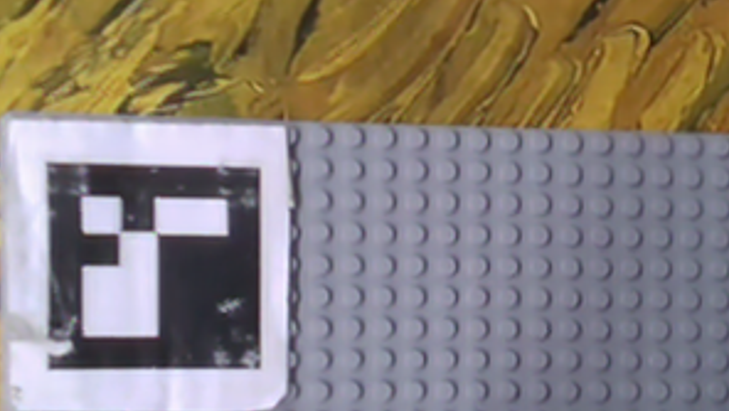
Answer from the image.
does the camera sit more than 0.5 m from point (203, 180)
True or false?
False.
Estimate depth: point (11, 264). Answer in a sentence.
From the lens, point (11, 264) is about 0.283 m away.
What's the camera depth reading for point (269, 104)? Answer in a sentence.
Point (269, 104) lies at roughly 0.286 m from the camera.
